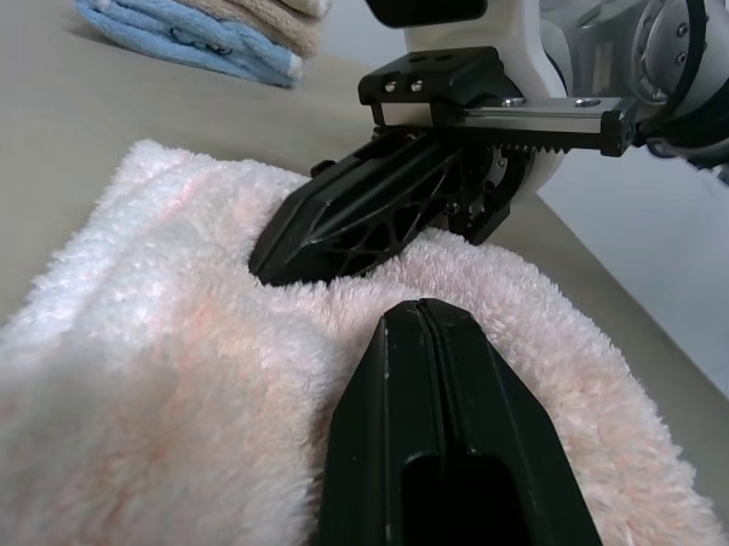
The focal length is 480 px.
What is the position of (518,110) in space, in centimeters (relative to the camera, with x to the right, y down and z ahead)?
(4.2, -4.4, 12.9)

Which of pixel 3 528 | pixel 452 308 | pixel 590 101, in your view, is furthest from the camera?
pixel 590 101

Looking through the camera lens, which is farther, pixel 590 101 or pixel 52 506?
pixel 590 101

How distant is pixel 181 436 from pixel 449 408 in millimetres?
38

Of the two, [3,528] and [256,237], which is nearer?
[3,528]

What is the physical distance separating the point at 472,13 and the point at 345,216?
7.1 centimetres

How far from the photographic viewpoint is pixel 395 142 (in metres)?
0.150

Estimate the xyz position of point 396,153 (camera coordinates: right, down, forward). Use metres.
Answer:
(0.010, -0.035, 0.141)

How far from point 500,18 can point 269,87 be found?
0.264 m

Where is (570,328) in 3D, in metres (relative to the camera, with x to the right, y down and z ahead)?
(0.046, 0.013, 0.106)

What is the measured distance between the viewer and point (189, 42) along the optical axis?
0.365 metres

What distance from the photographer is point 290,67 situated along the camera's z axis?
38.3 centimetres

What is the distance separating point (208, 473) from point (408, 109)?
11.4 cm

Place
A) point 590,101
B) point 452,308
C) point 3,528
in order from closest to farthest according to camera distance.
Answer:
1. point 3,528
2. point 452,308
3. point 590,101

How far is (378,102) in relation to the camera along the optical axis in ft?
0.489

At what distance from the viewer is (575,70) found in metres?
0.198

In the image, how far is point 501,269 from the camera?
0.408 feet

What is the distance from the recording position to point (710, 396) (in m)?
0.173

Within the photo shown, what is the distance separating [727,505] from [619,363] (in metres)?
0.066

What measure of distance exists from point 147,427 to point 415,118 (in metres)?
0.112

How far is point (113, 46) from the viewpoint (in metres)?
0.322

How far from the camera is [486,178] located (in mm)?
154
